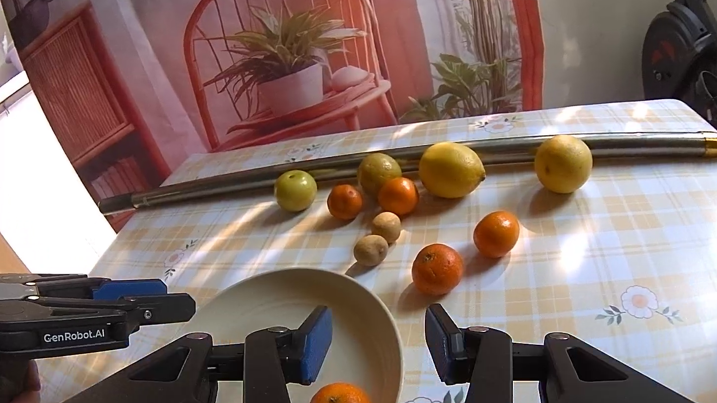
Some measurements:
[request] Please tell me whether the tangerine near 336,396 or the green apple near 295,187 is farther from the camera.
[reply] the green apple
[request] the green apple near 295,187, width
[reply] 1.8 inches
[request] Teleop here, how wide is the orange near 438,267 so I can set the jaws?
[reply] 1.4 inches
